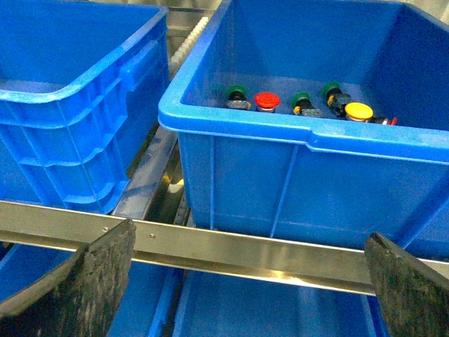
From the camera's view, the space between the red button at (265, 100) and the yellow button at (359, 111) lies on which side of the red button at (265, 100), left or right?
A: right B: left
A
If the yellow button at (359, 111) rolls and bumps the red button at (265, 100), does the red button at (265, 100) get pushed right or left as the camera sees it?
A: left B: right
A
